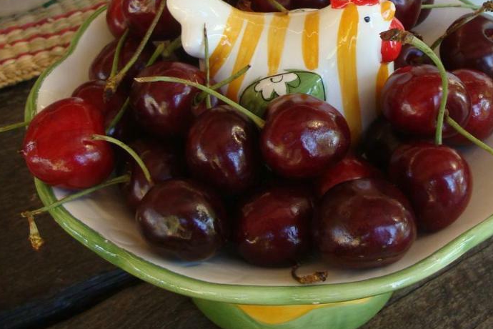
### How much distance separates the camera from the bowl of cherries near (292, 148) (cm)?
39.5cm.

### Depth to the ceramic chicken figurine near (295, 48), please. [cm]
42.9cm.

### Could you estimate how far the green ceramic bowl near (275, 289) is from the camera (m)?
0.376m.

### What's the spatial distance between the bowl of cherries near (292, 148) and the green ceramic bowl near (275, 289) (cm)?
4.7cm.

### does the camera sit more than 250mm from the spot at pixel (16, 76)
Yes.

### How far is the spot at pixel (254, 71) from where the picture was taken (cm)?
43.0cm.

